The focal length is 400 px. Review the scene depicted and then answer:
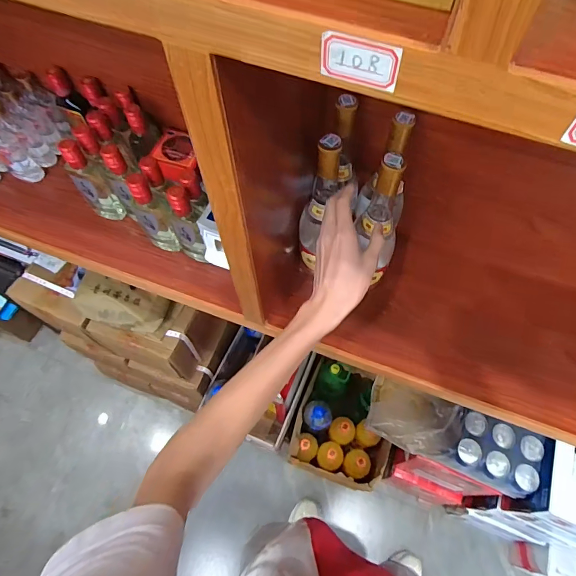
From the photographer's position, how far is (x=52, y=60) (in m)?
0.69

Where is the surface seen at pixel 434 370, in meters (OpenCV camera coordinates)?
(0.229, 0.129, 0.611)

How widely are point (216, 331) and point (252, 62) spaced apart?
97.9 centimetres

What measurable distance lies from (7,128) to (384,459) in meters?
1.26

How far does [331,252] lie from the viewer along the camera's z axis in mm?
458

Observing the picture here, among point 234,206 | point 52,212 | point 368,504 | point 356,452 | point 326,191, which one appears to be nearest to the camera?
point 234,206

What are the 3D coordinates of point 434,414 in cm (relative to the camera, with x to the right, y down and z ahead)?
(36.9, 31.6, 98.3)

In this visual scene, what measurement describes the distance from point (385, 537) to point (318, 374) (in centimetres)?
61.1

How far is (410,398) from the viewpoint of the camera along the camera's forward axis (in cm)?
101.3

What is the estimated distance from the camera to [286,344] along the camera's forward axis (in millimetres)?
455

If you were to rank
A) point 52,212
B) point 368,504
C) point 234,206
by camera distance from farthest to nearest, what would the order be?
point 368,504, point 52,212, point 234,206

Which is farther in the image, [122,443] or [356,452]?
[122,443]

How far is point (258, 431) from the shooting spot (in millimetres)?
1402

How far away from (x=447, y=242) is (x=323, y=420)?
0.84m

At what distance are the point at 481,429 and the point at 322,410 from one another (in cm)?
50.6

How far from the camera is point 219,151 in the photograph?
0.32m

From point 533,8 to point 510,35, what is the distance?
13mm

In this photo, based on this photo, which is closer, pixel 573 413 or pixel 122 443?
pixel 573 413

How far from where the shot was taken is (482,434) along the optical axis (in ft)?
3.00

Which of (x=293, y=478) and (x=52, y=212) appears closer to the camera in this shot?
(x=52, y=212)

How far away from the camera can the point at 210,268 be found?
729 mm

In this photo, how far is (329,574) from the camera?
1.685 ft

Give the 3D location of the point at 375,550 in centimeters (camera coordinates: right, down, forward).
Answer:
(30.2, 89.6, 137.9)
